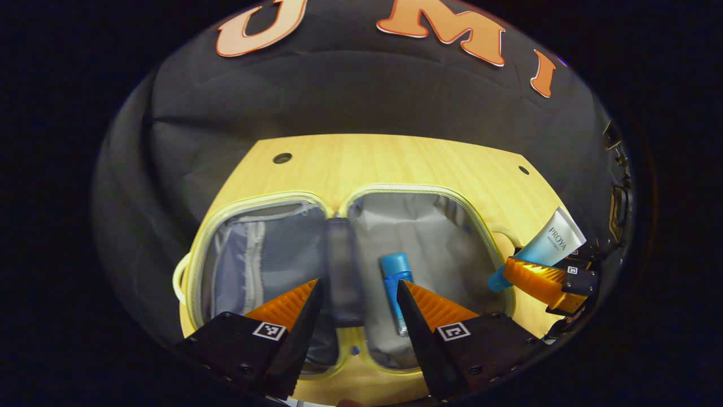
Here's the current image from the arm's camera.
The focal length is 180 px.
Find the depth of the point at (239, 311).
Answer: I'd say 17.5 cm.
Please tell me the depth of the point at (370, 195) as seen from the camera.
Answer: It's roughly 30.4 cm from the lens.
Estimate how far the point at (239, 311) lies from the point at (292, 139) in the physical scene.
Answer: About 57.9 cm apart.
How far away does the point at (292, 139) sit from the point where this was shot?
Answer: Around 55.3 cm.
